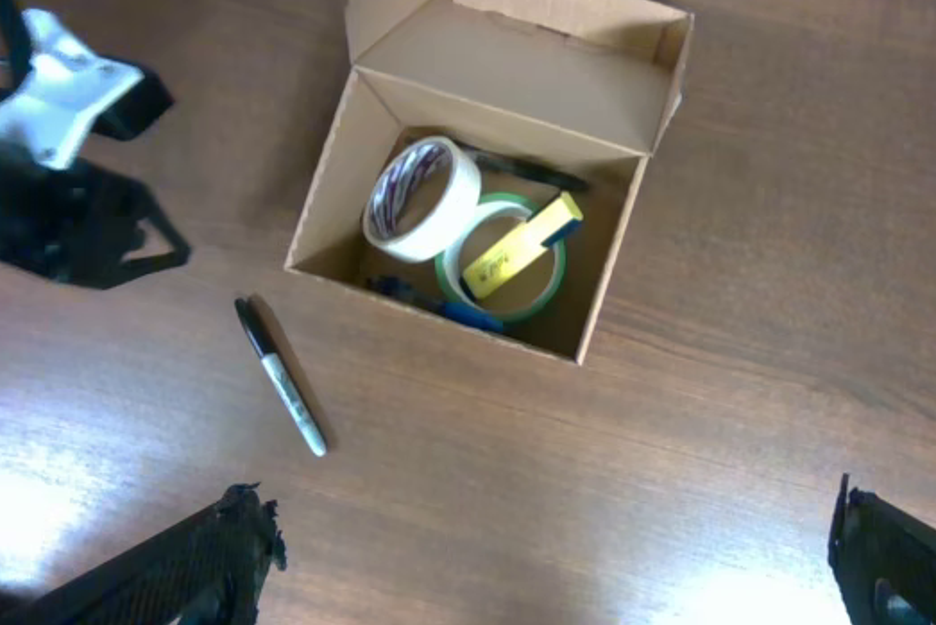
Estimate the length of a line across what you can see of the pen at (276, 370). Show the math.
Actual size ~ 13.8 cm
Edge pixels: (239, 298), (321, 455)
Size in pixels = sqrt((321 - 239)**2 + (455 - 298)**2) = 177 px
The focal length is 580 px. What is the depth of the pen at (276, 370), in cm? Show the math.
Distance from the camera = focal length * actual size / size in pixels = 580 * 13.8 / 177 = 45.2 cm
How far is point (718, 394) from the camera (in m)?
0.443
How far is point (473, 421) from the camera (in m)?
0.447
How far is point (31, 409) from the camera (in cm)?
45.6
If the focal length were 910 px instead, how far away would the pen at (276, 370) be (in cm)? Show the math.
Distance from the camera = focal length * actual size / size in pixels = 910 * 13.8 / 177 = 70.9 cm
